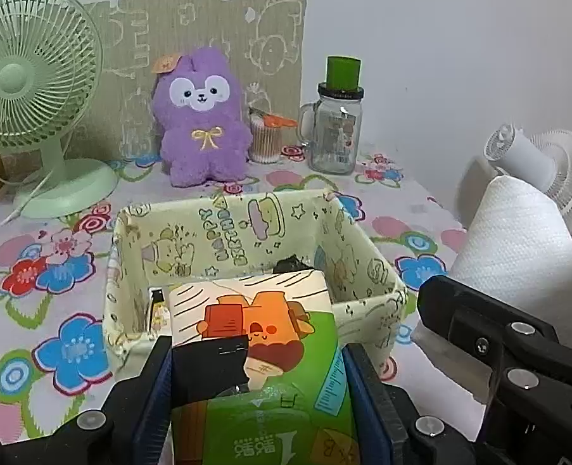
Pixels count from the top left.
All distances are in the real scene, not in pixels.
How far is the spot at pixel [375, 417] from the spot at pixel [550, 346]? Roughly is fine.
Answer: 46 millimetres
Checking: how far is the spot at pixel [156, 409] from the spot at pixel [135, 282]? Roughly is fine.
Answer: 230 millimetres
How far away from the viewer does the spot at pixel [135, 282] sit? Roughly is fine.
Answer: 294 millimetres
Along the viewing direction, how far away is the spot at pixel [419, 178]? Roughly is fine.
Answer: 855 millimetres
Between the spot at pixel [550, 346] and the spot at pixel [424, 223], which is at greater depth?
Answer: the spot at pixel [424, 223]
Where along the depth axis is the spot at pixel [156, 409], counting from the camera? Roughly is fine.
Answer: 82 millimetres
How much farther off is the spot at pixel [116, 199] than the spot at pixel [375, 417]? Roughly is fine.
Answer: 441 millimetres
Checking: how far is the spot at pixel [419, 178] from the spot at pixel [424, 223]? Roughly is fine.
Answer: 376 millimetres
